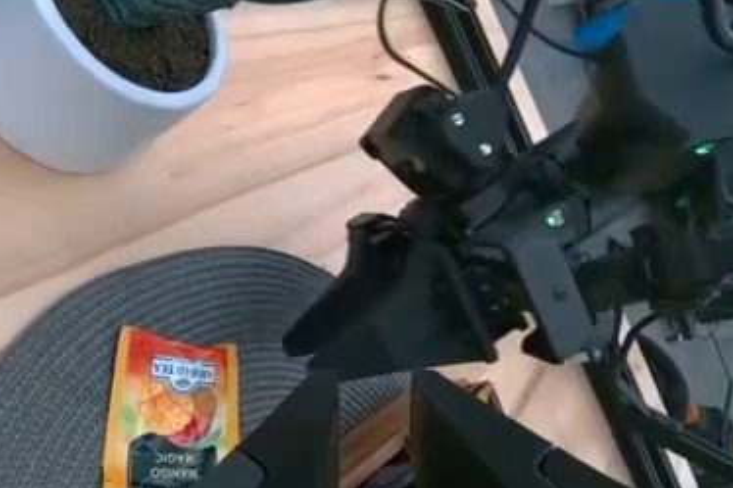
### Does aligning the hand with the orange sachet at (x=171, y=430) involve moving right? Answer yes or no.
No

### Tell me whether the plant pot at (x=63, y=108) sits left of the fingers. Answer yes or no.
Yes

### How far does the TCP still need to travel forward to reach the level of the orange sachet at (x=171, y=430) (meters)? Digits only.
0.159

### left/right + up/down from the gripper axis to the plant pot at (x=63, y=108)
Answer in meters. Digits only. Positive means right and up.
-0.114, 0.038

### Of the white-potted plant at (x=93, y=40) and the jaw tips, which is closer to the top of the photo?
The white-potted plant at (x=93, y=40)

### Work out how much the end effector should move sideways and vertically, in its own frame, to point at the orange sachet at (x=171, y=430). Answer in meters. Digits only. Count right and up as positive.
-0.079, -0.106

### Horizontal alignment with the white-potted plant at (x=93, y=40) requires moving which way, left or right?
left

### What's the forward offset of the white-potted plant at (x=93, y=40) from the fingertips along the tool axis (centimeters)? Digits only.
16.7

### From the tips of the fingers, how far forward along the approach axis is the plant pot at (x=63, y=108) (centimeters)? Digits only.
17.0

